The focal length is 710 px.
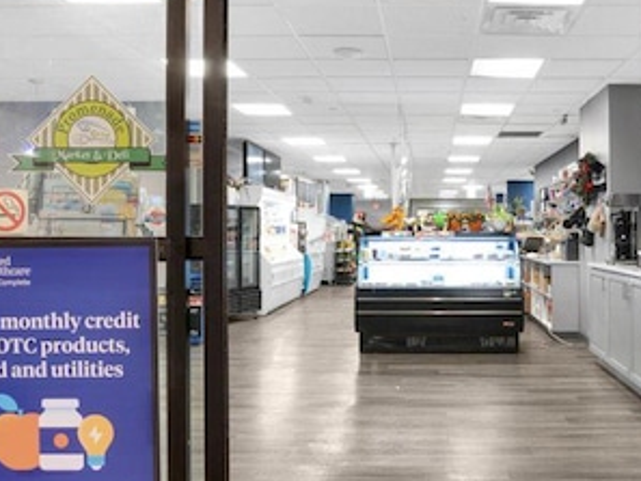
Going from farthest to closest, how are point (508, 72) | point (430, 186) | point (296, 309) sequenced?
point (430, 186), point (296, 309), point (508, 72)

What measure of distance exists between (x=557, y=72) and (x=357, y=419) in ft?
12.1

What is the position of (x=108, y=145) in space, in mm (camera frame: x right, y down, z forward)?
(-775, -362, 2861)

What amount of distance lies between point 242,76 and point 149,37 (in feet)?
14.5

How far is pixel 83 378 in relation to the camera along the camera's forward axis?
279 cm

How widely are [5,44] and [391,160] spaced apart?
36.5 feet

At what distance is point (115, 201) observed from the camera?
2.85 meters

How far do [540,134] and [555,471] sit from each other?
7374 millimetres

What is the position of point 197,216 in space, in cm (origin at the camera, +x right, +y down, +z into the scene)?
(-44, -9, 276)

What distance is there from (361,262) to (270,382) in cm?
165

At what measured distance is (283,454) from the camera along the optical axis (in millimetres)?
4244

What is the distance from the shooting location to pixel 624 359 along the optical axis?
5.43m

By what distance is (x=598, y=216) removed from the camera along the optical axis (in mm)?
6951

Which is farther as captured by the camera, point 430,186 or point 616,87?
point 430,186

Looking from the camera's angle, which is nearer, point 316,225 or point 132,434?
point 132,434

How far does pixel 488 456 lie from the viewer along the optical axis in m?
3.99

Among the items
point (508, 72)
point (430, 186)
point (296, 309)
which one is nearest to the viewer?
point (508, 72)

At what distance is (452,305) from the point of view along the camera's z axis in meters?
7.06

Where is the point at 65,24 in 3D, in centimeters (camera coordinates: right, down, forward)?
(-86, -76, 266)

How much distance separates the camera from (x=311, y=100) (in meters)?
8.40

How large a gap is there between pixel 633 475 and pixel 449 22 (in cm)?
331

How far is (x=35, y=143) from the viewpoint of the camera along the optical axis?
2.92 m

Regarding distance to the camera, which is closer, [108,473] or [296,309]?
[108,473]
